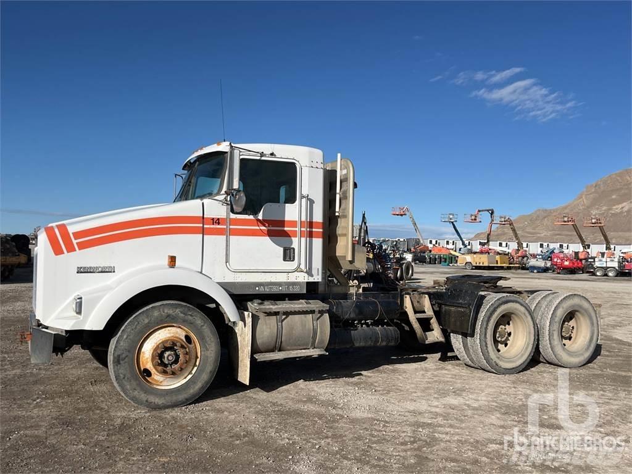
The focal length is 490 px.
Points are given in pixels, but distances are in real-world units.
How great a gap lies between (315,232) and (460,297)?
2.57 metres

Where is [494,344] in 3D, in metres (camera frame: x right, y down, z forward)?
(2.77, 1.66, 7.68)

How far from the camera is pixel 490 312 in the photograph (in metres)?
7.52

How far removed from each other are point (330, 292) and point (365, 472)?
11.0ft

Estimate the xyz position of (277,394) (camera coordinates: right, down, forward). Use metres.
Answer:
(-0.48, 1.98, 6.21)

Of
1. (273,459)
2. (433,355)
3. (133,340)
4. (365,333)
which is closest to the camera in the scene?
(273,459)

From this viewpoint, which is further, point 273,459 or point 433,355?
point 433,355

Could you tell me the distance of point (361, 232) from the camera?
7824 mm

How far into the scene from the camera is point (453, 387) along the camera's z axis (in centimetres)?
670

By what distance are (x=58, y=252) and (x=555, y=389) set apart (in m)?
6.51

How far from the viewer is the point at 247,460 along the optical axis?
433 centimetres

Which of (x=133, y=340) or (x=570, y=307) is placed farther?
(x=570, y=307)

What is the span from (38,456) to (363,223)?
17.5 feet

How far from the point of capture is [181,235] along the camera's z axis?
5988 mm

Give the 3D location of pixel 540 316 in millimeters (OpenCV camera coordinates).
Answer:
(3680, 1297, 8086)

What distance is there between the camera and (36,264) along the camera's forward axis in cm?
575

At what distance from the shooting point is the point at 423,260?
56.6 meters

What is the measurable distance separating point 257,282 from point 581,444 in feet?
13.0

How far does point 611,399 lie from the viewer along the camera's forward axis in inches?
247

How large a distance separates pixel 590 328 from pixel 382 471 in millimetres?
5863

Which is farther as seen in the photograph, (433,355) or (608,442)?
(433,355)

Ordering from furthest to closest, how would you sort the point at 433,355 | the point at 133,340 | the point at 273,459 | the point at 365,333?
the point at 433,355, the point at 365,333, the point at 133,340, the point at 273,459

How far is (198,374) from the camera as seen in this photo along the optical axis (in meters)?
5.72
